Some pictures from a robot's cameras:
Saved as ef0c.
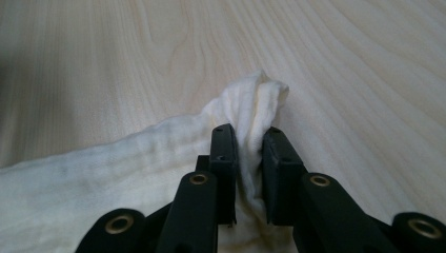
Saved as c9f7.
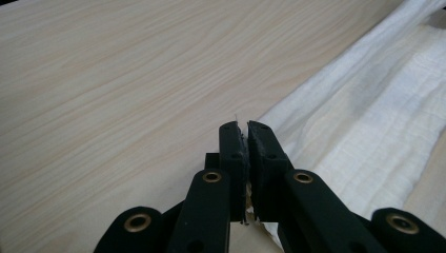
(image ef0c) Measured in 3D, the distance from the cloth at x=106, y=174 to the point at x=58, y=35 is 14.7 centimetres.
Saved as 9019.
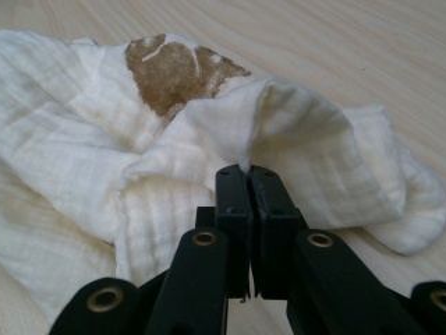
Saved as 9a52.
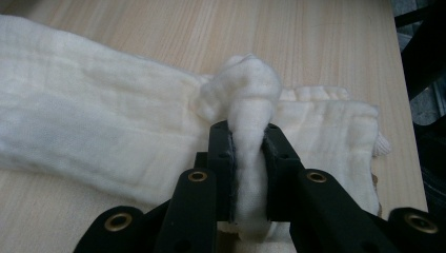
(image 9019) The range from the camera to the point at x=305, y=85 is 17.8 centimetres.
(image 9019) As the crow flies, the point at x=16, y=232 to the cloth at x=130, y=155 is 6.1 centimetres.
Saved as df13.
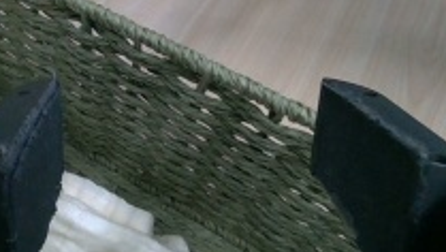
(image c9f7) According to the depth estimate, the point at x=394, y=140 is 18.3 centimetres from the camera.
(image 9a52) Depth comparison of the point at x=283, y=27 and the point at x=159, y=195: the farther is the point at x=283, y=27.
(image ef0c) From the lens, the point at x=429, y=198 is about 9.7 centimetres away.
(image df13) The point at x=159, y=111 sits 19.5 centimetres from the camera.
